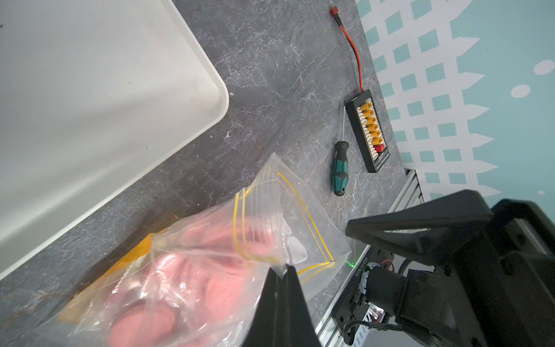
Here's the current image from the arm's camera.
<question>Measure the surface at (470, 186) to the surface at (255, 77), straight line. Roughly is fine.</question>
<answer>54 cm</answer>
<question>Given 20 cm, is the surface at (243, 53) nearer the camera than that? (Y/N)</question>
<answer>N</answer>
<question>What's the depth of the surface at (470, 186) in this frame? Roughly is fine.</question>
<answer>45 cm</answer>
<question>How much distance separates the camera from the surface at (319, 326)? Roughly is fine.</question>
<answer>31 cm</answer>
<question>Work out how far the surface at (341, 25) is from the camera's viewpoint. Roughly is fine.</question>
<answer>36 cm</answer>
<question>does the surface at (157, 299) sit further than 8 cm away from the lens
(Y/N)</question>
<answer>Y</answer>
